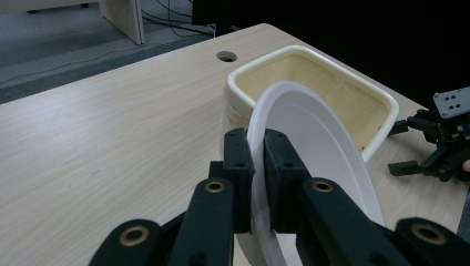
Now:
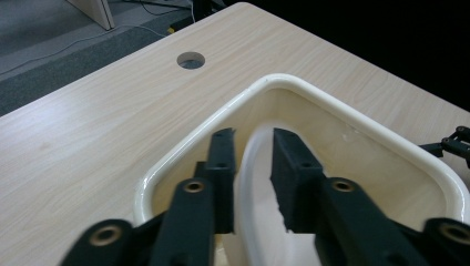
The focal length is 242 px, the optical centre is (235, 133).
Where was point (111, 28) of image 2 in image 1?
[141, 43]
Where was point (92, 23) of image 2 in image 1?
[125, 38]
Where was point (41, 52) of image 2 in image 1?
[79, 57]
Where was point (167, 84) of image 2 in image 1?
[210, 69]
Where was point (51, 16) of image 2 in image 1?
[91, 29]
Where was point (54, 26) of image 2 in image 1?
[93, 37]
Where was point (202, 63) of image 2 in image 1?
[234, 59]
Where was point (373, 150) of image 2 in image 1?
[351, 92]
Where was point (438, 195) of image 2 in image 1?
[385, 111]
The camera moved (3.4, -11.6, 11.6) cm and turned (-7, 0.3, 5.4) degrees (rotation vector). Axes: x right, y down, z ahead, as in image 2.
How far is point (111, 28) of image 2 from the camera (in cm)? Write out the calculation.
Same point in image 1: (141, 43)
Lens distortion: small
Corrected for the turn = (141, 43) rotated by (7, -0.3, -5.4) degrees = (125, 17)
Shift in x = 125 - 111 = 14 px
Pixels from centre = 125 - 235 = -110 px
Depth = (focal length * move right - pixels from centre * move ahead) / shift = (242 * 3.4 - (-110) * 11.6) / 14 = (822.8 - (-1276)) / 14 = 2098.8 / 14 = 149.9 cm
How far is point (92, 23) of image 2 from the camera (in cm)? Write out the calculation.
Same point in image 1: (125, 38)
Lens distortion: small
Corrected for the turn = (125, 38) rotated by (7, -0.3, -5.4) degrees = (107, 14)
Shift in x = 107 - 92 = 15 px
Pixels from centre = 107 - 235 = -128 px
Depth = (focal length * move right - pixels from centre * move ahead) / shift = (242 * 3.4 - (-128) * 11.6) / 15 = (822.8 - (-1484.8)) / 15 = 2307.6 / 15 = 153.8 cm
